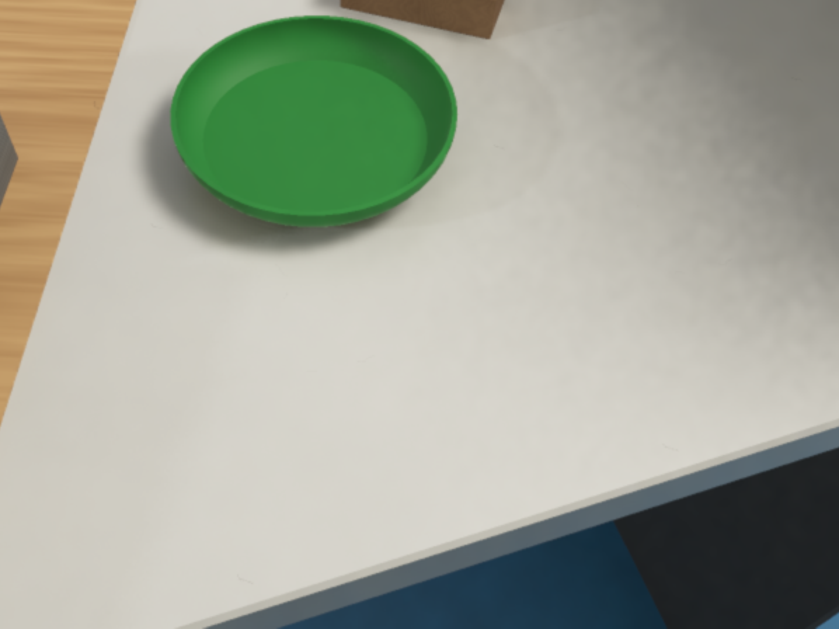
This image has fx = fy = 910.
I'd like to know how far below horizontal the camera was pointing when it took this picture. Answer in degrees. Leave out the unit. 55
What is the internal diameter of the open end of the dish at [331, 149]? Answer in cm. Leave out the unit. 12
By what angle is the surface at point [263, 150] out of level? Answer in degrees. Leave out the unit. 0
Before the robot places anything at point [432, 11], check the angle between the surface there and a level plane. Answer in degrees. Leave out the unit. 90
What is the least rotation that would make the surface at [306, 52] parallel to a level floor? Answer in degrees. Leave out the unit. 42
